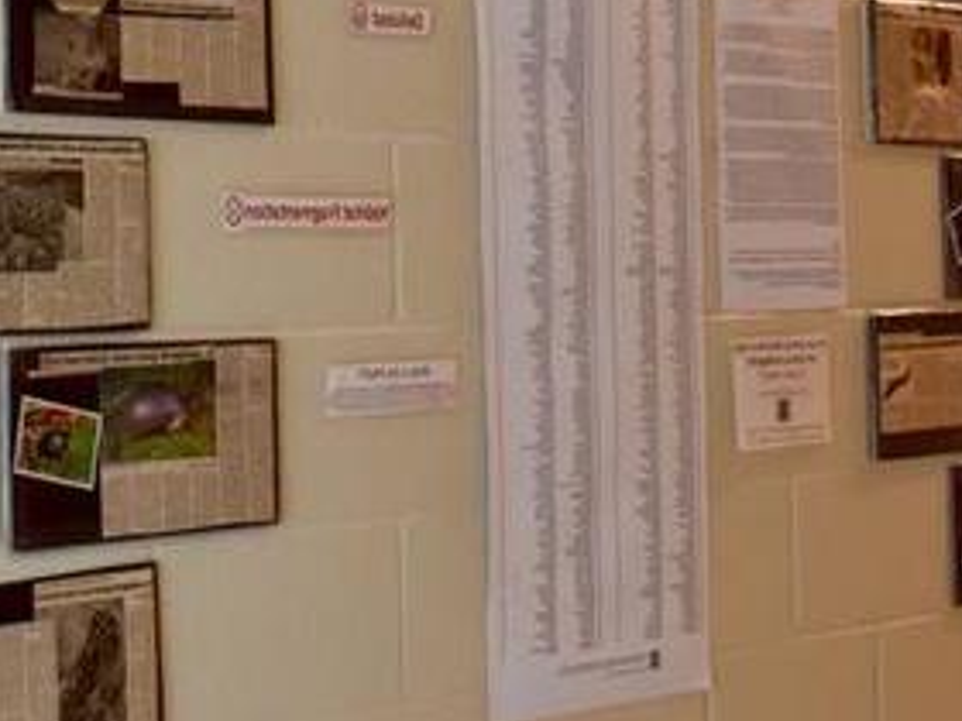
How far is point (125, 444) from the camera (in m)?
2.689
